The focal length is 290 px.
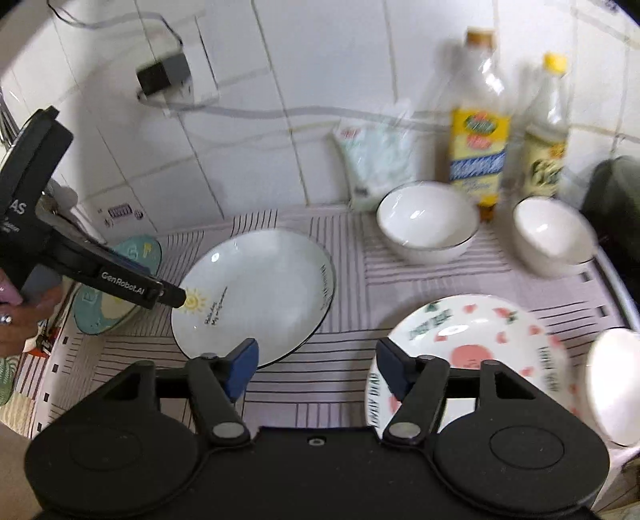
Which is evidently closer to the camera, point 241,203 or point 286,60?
point 286,60

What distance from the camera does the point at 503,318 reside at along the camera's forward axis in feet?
0.82

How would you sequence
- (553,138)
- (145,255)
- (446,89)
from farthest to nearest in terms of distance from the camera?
(145,255)
(446,89)
(553,138)

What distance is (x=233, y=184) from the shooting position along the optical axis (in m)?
0.44

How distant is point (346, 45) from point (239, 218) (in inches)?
12.09

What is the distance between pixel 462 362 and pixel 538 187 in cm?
26.6

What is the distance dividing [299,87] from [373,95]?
97 mm

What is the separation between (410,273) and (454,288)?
0.181 feet

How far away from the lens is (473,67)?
237 millimetres

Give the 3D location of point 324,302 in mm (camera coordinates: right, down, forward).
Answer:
(7, 26, 324)

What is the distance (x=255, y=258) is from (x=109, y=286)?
23.9cm

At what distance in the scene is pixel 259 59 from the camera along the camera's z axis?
29.4 centimetres

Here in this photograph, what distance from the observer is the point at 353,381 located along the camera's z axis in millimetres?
269

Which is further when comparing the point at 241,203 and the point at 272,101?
the point at 241,203

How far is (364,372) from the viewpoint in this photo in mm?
273

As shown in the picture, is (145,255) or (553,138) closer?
(553,138)

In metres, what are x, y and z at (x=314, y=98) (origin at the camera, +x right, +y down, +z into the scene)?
(-0.004, -0.235, 0.337)

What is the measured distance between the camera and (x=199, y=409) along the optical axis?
0.06m

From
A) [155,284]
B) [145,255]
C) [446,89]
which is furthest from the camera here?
[145,255]

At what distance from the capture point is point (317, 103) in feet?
1.12

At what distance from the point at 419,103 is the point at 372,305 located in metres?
0.27

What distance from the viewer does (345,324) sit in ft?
1.02

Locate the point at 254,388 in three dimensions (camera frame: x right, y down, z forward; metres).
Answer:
(-0.063, 0.110, 0.281)
